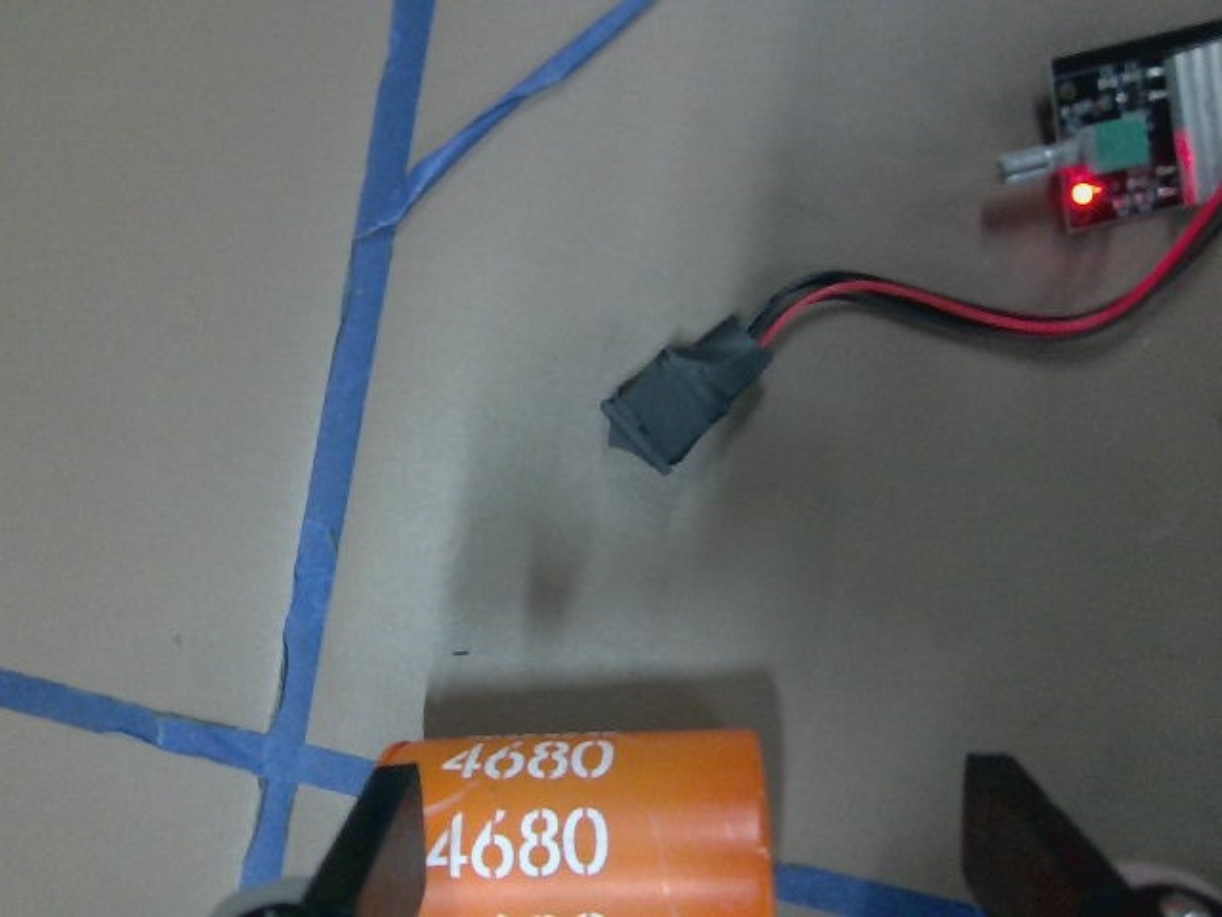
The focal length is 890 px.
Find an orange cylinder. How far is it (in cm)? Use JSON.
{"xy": [575, 822], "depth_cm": 17.1}
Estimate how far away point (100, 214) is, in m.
0.21
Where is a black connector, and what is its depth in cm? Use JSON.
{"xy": [669, 405], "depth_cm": 19.1}
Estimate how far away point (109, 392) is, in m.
0.22
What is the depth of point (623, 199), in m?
0.20
